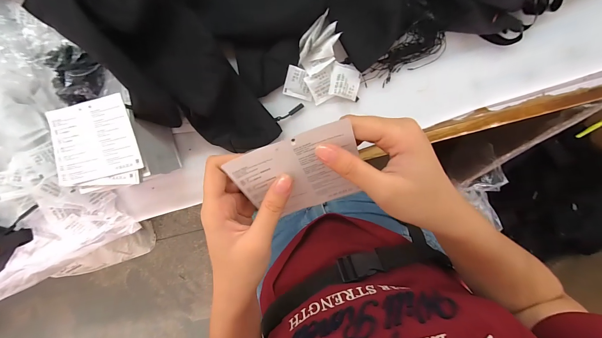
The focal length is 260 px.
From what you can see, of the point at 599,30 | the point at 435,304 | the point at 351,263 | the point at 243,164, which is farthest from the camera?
the point at 599,30

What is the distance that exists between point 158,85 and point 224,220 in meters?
0.209

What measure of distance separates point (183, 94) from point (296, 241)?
24.0cm

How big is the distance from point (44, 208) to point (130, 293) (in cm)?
116.0

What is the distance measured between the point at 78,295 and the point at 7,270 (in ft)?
3.975

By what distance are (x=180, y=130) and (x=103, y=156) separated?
10.7 centimetres

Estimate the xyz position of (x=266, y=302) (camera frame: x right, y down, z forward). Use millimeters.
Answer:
(-48, 187, 357)

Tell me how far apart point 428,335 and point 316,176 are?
0.515 feet

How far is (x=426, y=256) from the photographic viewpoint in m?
0.317

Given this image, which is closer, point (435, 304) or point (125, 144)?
point (435, 304)

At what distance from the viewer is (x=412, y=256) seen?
0.317m

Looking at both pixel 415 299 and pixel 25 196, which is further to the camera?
pixel 25 196

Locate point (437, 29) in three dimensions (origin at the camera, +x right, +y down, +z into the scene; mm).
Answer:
(182, -186, 341)

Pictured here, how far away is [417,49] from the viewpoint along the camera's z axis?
1.161 ft

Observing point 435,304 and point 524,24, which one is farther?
point 524,24

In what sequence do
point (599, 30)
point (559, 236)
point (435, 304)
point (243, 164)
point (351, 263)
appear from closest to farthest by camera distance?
point (243, 164) < point (435, 304) < point (351, 263) < point (599, 30) < point (559, 236)

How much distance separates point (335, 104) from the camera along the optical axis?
1.227 feet

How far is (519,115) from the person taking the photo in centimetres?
36.2

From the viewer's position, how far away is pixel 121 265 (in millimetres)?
1237

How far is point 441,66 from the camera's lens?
358mm

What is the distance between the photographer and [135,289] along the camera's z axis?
126.0 centimetres

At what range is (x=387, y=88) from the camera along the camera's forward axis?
0.367 metres

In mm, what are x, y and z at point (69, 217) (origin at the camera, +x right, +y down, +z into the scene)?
(-339, 70, 375)
